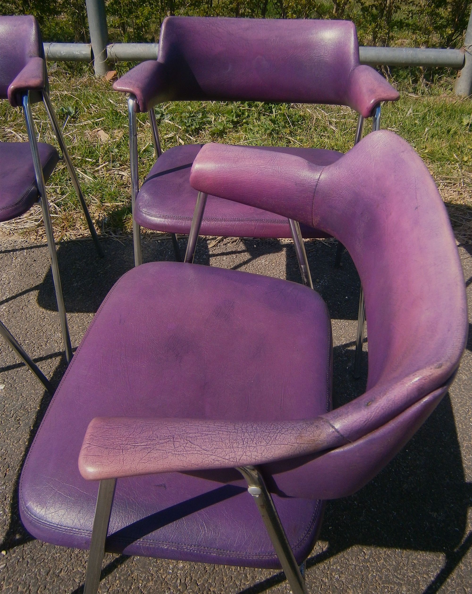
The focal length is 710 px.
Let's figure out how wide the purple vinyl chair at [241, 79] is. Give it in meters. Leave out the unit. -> 0.64
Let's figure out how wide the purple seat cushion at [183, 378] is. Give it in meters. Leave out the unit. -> 0.46
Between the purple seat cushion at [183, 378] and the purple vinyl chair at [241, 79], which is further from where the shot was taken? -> purple vinyl chair
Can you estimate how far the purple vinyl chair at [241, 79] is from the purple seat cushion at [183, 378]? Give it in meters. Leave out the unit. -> 0.81
